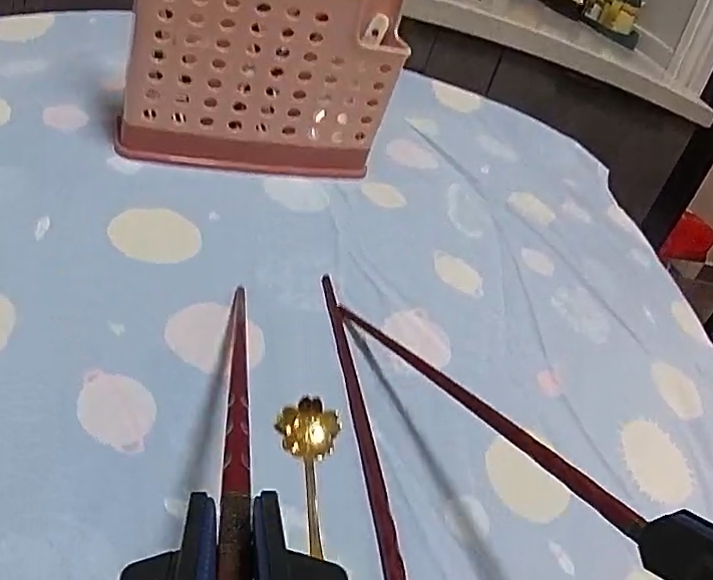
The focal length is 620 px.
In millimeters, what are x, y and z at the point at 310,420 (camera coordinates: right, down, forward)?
(-19, 56, 262)

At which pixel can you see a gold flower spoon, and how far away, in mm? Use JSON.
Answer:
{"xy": [310, 441], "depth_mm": 258}

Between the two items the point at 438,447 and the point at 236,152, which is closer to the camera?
the point at 438,447

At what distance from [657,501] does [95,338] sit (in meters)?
0.317

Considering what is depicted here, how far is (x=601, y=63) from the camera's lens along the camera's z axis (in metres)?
0.958

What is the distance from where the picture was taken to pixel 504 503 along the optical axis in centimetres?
27.7

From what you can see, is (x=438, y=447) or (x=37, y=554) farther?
(x=438, y=447)

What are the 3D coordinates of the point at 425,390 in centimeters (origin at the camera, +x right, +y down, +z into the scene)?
(3.6, 5.1, 31.4)

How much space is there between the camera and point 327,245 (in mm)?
378

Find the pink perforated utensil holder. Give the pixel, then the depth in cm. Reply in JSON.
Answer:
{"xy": [263, 69], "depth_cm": 37.2}

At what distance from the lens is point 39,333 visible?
25.6 cm

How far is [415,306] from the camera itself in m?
0.362

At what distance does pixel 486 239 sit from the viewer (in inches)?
17.75

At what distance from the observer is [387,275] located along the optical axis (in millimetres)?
376

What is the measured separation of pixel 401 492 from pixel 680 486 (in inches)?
7.77

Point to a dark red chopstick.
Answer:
(238, 400)

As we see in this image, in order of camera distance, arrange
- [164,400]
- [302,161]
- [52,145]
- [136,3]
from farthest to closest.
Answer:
1. [302,161]
2. [52,145]
3. [136,3]
4. [164,400]

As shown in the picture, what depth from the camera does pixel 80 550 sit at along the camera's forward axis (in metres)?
0.192

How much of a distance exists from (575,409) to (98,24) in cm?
51.8

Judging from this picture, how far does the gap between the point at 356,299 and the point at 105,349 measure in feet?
0.469
